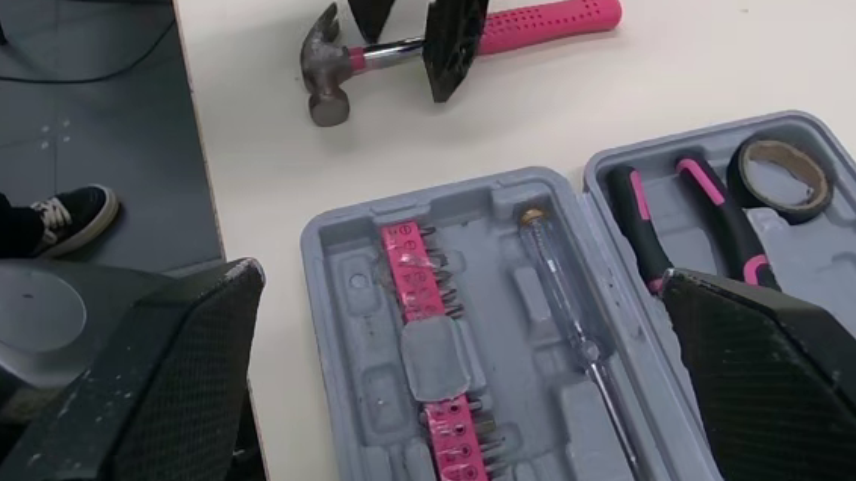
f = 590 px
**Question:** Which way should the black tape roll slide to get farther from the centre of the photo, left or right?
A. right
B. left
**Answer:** A

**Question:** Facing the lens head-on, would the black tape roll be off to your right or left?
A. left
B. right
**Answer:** A

